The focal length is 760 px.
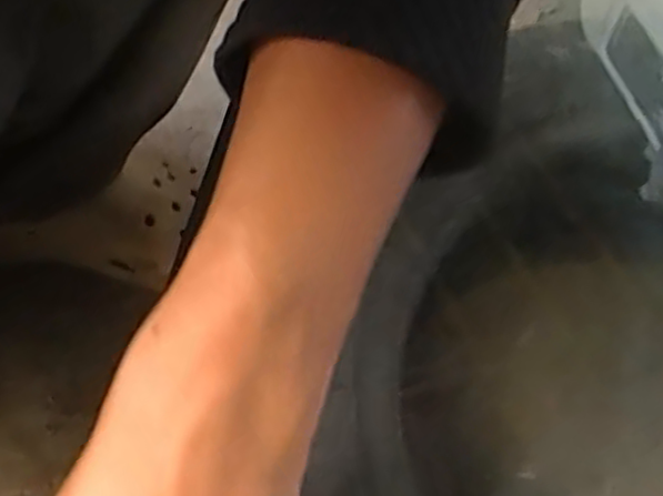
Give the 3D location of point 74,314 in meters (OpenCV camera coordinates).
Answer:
(-0.170, 0.044, 0.482)

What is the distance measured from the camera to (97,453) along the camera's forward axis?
0.509ft

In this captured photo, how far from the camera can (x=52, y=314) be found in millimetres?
483

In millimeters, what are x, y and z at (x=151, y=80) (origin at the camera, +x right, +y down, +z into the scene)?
(-91, -82, 376)

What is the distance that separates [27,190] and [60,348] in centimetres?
10.2

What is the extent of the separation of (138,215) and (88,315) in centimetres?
7.3

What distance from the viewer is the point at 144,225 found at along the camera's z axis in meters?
0.484

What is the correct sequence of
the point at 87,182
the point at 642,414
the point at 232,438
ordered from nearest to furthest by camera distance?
1. the point at 232,438
2. the point at 87,182
3. the point at 642,414

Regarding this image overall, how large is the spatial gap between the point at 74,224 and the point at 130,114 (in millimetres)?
123

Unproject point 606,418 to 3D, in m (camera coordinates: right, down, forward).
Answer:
(0.228, 0.147, 0.670)

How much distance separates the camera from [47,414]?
435 mm

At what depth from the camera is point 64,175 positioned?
451 mm

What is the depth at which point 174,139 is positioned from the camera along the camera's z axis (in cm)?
64.1

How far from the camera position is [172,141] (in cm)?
64.0

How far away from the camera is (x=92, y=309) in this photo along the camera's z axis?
482mm

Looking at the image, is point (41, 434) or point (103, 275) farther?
point (103, 275)

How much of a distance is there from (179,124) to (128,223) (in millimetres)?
176

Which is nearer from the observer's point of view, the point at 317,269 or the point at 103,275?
the point at 317,269

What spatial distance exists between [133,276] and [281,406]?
33.6 cm

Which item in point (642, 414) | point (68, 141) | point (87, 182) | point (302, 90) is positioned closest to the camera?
point (302, 90)

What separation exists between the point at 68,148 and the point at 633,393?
1.633 ft

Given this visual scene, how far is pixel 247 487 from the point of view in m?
0.160

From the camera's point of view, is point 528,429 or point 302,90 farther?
point 528,429
